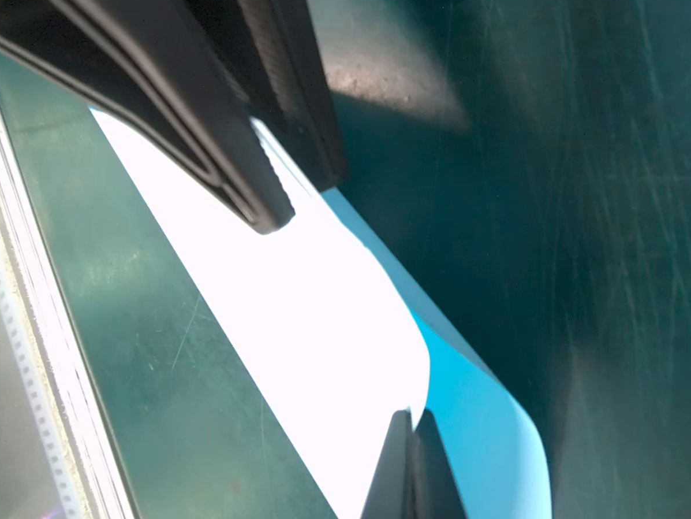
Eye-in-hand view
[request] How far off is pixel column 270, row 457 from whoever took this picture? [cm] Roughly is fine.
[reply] about 21cm
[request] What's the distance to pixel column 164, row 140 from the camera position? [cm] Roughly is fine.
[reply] about 8cm
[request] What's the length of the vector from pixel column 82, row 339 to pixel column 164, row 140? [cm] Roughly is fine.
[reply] about 30cm
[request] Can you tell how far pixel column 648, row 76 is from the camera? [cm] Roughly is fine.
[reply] about 8cm
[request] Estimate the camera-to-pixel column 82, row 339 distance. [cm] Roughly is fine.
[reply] about 33cm
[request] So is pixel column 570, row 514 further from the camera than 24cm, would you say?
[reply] no
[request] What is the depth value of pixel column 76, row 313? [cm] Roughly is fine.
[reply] about 32cm
